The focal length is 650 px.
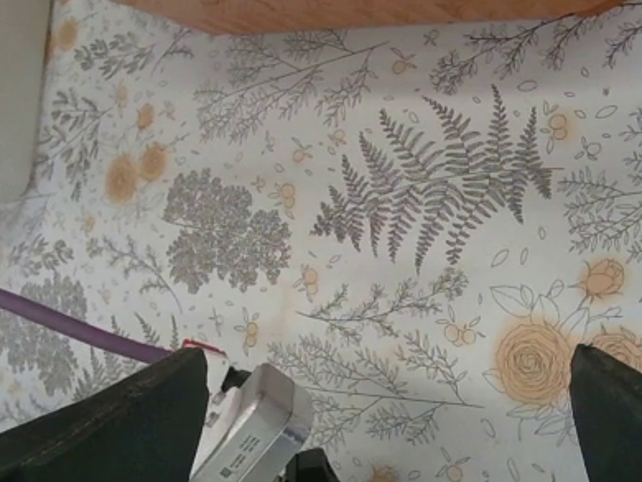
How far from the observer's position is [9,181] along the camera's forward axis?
0.603m

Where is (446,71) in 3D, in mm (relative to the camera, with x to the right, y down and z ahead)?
(72, -96, 366)

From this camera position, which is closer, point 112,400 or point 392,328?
point 112,400

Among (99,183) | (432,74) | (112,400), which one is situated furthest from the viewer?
(99,183)

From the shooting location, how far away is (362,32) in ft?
1.331

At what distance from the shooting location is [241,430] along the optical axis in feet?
0.715

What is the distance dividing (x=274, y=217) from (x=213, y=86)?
11.7cm

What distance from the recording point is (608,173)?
30.5cm

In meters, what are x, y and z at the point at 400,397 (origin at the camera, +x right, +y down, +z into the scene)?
(0.046, 0.090, 0.366)

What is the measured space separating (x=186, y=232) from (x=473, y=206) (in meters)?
0.229

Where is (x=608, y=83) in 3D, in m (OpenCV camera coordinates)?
(0.141, -0.078, 0.308)

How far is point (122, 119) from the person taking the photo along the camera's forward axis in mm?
548

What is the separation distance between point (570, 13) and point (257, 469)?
25.7 cm

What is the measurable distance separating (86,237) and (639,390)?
52.6cm

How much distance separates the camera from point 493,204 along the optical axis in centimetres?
34.1

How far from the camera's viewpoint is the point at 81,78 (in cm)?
58.9

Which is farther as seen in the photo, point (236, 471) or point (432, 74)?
point (432, 74)

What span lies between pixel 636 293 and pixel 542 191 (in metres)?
0.070

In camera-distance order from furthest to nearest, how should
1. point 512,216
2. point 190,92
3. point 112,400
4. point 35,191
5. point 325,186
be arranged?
point 35,191 > point 190,92 > point 325,186 > point 512,216 > point 112,400

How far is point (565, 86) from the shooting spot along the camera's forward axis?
1.057ft

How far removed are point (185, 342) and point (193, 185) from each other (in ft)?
0.379

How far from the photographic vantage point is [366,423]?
1.244 ft

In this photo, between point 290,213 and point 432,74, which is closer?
point 432,74
